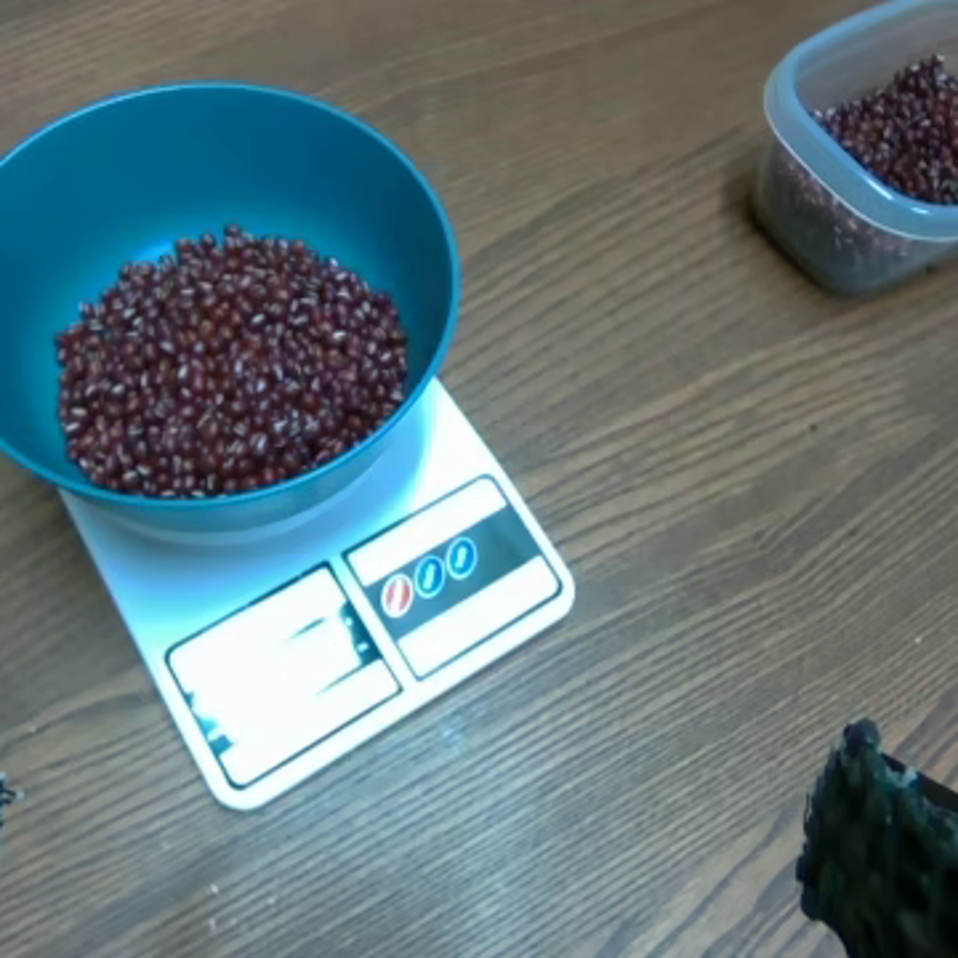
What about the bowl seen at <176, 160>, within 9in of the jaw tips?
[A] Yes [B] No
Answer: [B] No
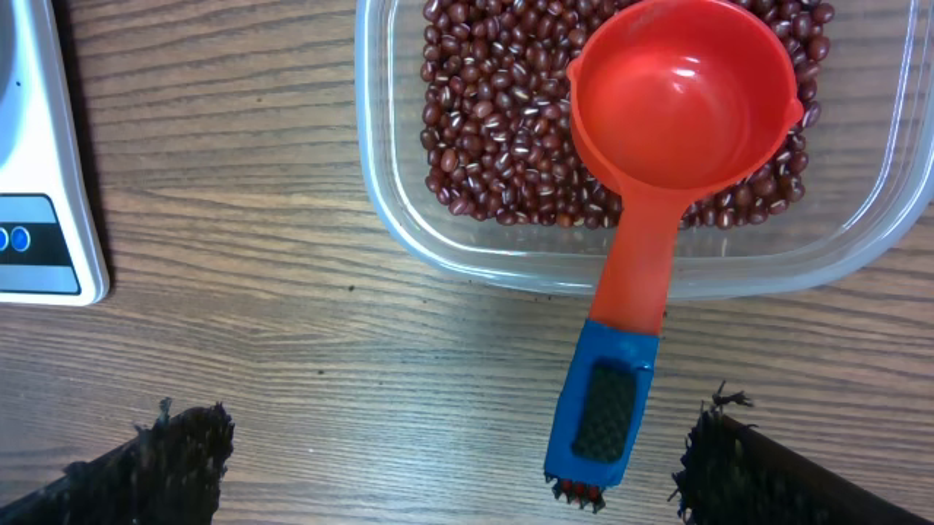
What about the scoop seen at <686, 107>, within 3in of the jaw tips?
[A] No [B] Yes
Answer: [A] No
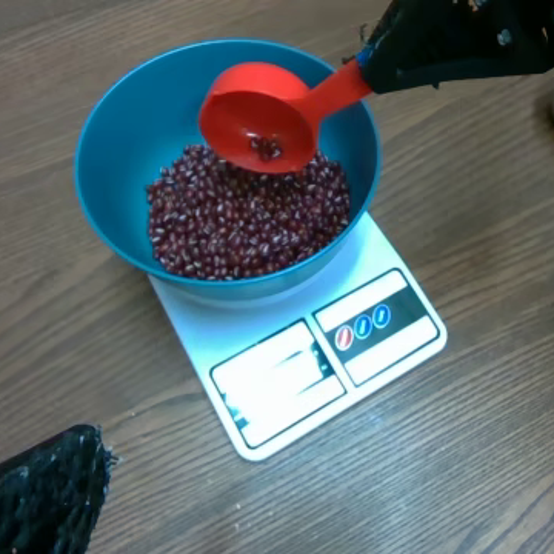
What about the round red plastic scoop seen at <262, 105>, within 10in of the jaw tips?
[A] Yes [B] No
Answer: [A] Yes
